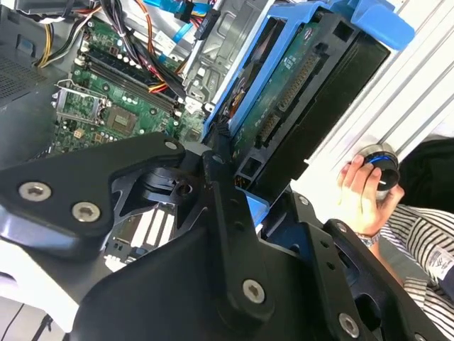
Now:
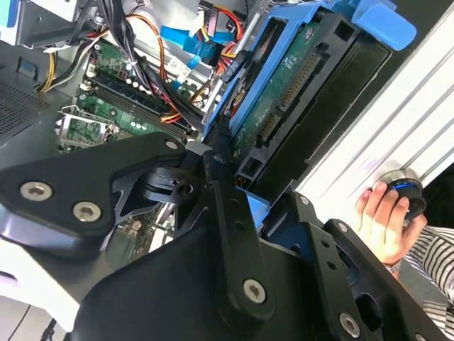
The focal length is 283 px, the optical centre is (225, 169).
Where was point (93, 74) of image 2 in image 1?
[87, 49]
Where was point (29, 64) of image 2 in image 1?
[27, 41]
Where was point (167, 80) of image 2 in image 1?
[154, 54]
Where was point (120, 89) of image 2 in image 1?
[111, 63]
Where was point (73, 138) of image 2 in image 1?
[69, 112]
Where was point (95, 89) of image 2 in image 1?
[88, 64]
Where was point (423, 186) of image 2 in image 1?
[398, 160]
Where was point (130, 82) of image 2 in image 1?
[121, 57]
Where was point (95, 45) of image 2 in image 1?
[88, 22]
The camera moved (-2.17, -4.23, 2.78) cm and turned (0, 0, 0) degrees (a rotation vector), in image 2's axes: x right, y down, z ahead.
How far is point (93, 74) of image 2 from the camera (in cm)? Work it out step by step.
Same point in image 1: (87, 49)
Lens distortion: small
Without the rotation = (87, 49) rotated by (0, 0, 0) degrees = (87, 49)
Parallax in y = 49 - 74 = -25 px
Pixels from centre = 49 - 169 = -120 px
Depth = (focal length * move down - pixels from centre * move ahead) / parallax = (283 * (-4.23) - (-120) * 2.78) / (-25) = (-1197.09 - (-333.6)) / (-25) = -863.49 / (-25) = 34.5 cm
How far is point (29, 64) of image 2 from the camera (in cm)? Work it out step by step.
Same point in image 1: (27, 41)
Lens distortion: small
Without the rotation = (27, 41) rotated by (0, 0, 0) degrees = (27, 41)
Parallax in y = 41 - 64 = -23 px
Pixels from centre = 41 - 169 = -128 px
Depth = (focal length * move down - pixels from centre * move ahead) / parallax = (283 * (-4.23) - (-128) * 2.78) / (-23) = (-1197.09 - (-355.84)) / (-23) = -841.25 / (-23) = 36.6 cm
